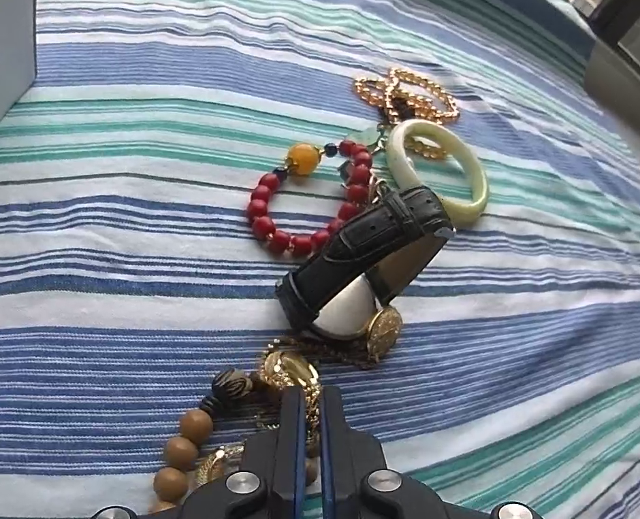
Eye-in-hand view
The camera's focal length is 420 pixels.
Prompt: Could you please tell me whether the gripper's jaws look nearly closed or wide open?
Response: Nearly closed

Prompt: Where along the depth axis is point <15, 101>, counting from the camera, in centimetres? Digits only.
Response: 17.2

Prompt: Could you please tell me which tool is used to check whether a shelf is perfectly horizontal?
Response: A spirit level

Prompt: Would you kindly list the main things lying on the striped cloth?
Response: Beaded bracelets, a bangle, a watch, gold-coloured jewellery

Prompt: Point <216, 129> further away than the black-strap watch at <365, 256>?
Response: yes

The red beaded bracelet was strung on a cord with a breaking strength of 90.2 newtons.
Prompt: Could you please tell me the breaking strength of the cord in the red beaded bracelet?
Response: The cord's breaking strength is 90.2 newtons.

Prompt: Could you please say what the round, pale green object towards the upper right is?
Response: A bangle

